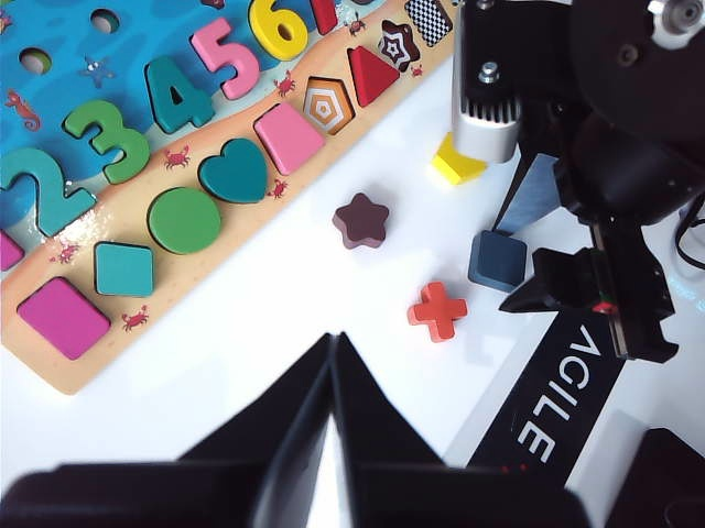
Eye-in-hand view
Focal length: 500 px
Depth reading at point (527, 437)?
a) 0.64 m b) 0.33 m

b

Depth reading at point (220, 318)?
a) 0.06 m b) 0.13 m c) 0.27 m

c

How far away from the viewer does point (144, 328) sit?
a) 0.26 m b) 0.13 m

a

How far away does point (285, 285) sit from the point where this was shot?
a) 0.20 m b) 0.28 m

b

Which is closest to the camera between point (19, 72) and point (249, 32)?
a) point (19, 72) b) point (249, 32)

a

